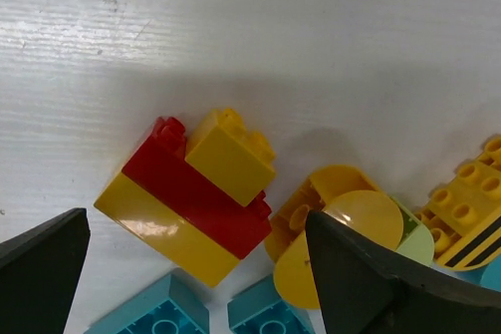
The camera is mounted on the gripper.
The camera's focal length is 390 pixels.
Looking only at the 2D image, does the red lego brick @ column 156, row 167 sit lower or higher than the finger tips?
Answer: higher
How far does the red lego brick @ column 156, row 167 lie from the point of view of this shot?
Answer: 15.2 centimetres
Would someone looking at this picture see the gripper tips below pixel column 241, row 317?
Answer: no
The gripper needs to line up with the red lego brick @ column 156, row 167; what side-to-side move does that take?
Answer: 1.5 centimetres to the left
